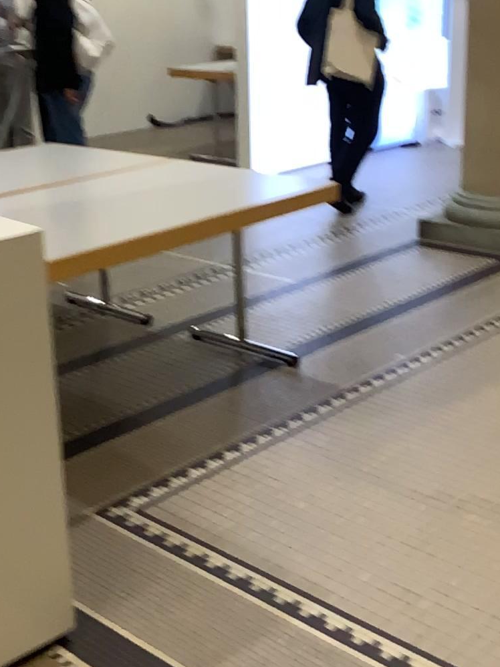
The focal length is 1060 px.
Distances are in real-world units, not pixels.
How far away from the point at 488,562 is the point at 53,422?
1202 mm

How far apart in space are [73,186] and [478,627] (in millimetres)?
2013

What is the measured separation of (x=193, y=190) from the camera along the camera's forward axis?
3666 millimetres

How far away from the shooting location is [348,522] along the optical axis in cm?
301

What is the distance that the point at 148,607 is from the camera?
2.64 metres

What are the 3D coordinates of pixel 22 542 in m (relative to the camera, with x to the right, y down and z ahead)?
(-0.50, 0.46, 2.38)

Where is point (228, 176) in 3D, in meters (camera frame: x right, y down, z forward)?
(-0.08, -0.58, 3.86)

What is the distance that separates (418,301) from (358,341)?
593mm

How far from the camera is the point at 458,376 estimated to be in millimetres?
4017

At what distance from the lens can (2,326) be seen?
2.21 m

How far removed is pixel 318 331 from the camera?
4501 millimetres

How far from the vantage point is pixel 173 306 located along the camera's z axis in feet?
15.9

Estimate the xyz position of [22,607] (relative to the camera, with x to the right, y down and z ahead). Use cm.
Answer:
(-51, 61, 242)

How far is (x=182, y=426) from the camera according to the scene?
3.68 meters

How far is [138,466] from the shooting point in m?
3.41
